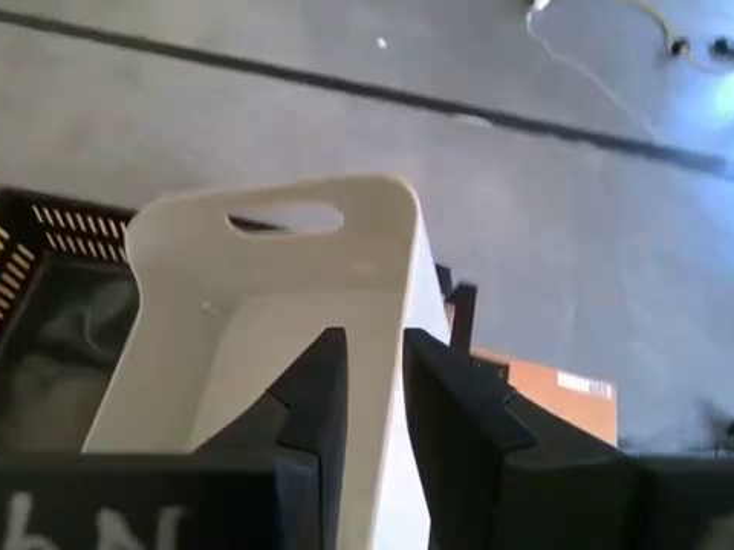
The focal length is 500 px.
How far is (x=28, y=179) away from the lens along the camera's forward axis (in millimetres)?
1371

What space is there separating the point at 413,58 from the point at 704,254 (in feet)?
4.456

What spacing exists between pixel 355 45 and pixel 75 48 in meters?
1.087

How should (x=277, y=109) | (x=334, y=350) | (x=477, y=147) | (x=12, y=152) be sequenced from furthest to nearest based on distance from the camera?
(x=477, y=147) > (x=277, y=109) > (x=12, y=152) > (x=334, y=350)

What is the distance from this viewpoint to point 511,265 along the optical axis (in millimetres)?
1722

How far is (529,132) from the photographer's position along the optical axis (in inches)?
82.23

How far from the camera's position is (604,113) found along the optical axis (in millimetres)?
2251

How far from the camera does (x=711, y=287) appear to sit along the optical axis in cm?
183.8

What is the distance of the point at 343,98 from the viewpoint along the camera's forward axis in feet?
6.365

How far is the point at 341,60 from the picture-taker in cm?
202.8

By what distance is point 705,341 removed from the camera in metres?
1.697

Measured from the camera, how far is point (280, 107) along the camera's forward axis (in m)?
1.697

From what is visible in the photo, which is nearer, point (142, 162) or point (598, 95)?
point (142, 162)

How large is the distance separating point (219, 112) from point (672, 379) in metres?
1.649

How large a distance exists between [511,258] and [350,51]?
1.093 m

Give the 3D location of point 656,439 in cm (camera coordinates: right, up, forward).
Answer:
(79.5, -45.4, 144.4)

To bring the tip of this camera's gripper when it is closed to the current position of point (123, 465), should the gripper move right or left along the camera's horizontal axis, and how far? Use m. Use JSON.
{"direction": "left", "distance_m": 0.017}

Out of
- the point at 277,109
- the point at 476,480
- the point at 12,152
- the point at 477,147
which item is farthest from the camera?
the point at 477,147

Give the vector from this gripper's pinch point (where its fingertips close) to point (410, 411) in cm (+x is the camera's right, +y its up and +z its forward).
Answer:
(0.9, -0.8, -1.4)

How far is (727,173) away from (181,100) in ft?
7.201

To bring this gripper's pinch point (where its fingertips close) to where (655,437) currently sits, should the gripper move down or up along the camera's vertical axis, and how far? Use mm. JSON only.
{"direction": "down", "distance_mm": 433}

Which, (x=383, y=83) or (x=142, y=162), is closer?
(x=142, y=162)

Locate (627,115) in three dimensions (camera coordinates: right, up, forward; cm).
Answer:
(113.2, 69.9, 227.5)

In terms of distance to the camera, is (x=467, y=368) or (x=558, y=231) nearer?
(x=467, y=368)

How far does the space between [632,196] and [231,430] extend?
2236 millimetres

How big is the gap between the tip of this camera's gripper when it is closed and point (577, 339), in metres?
1.635

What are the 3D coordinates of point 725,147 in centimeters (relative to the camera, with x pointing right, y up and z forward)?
(153.7, 55.1, 228.2)
